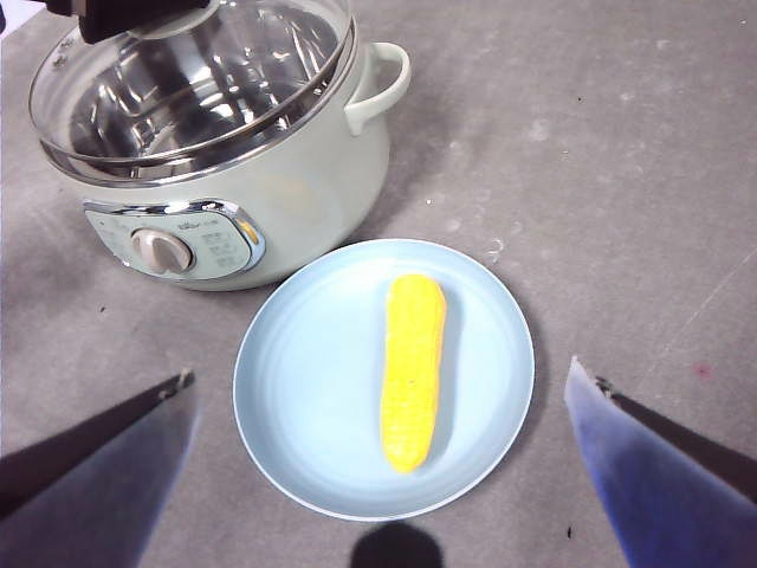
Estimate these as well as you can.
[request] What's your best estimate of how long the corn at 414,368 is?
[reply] about 12.9 cm
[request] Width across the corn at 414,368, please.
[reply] about 3.4 cm
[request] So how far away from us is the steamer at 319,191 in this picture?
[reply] about 37.0 cm
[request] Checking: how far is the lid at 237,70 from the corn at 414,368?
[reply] about 33.0 cm
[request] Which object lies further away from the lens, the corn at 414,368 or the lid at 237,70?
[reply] the lid
